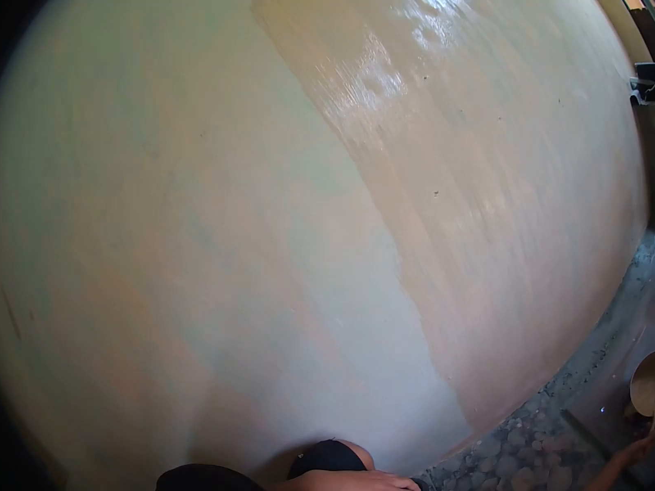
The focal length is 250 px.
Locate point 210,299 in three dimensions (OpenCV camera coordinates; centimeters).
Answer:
(-15.2, 6.9, 29.5)

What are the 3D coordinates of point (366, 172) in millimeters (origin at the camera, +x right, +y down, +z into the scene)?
(45, -87, 289)

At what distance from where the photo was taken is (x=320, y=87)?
264mm

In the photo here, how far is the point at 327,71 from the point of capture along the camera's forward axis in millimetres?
260

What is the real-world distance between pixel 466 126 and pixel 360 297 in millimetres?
281

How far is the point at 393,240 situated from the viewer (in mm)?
308

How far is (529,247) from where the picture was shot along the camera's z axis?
12.92 inches

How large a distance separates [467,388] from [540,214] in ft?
1.20

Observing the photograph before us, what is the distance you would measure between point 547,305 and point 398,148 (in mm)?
454

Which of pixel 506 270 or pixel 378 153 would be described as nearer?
pixel 378 153

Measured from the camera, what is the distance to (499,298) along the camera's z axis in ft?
1.13

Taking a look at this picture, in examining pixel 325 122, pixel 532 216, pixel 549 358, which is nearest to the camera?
pixel 325 122

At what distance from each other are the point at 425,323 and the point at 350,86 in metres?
0.34

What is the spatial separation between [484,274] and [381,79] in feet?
1.05

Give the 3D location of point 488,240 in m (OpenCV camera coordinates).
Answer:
(0.239, -0.006, 0.320)

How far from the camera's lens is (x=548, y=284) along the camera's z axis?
13.91 inches

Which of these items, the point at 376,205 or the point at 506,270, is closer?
the point at 376,205

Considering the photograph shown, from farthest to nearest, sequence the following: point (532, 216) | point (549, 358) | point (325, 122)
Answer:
point (549, 358) → point (532, 216) → point (325, 122)

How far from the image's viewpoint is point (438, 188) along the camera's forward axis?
299mm

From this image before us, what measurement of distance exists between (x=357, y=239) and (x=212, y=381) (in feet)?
1.01

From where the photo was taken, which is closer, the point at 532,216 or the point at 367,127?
the point at 367,127

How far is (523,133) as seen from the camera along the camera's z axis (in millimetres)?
289

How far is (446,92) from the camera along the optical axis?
0.27 metres
